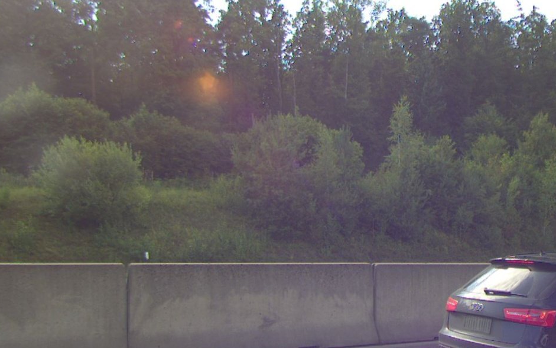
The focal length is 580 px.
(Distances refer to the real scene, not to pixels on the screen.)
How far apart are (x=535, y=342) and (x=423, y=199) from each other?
3293cm

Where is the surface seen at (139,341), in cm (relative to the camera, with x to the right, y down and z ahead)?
(-167, 197, 727)

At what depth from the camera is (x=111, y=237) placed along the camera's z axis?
28.0 metres

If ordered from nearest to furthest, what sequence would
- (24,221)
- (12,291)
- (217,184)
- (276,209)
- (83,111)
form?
(12,291)
(24,221)
(276,209)
(217,184)
(83,111)

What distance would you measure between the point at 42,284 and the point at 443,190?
3246cm

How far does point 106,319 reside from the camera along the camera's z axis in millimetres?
7267

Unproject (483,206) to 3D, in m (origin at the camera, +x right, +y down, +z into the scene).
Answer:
(13.41, 1.96, 36.68)

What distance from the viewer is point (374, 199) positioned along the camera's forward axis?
1363 inches

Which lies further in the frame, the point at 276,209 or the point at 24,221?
the point at 276,209

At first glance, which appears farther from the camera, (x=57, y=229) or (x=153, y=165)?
(x=153, y=165)

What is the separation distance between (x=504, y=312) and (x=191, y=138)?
36.8m

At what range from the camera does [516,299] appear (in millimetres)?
5119

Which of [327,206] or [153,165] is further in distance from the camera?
[153,165]

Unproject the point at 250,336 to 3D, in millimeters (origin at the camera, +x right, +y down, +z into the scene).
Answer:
(-367, 2077, 7733)

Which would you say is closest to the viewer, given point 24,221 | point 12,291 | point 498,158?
point 12,291

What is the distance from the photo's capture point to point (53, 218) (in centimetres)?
2881

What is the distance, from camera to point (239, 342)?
25.0 feet

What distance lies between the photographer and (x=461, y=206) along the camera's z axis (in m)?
36.4

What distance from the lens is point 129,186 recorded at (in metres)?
28.9

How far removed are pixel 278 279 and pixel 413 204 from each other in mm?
28398

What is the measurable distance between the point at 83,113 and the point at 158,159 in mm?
5036

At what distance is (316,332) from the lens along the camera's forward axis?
26.5ft

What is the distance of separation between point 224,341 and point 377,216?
2734 centimetres
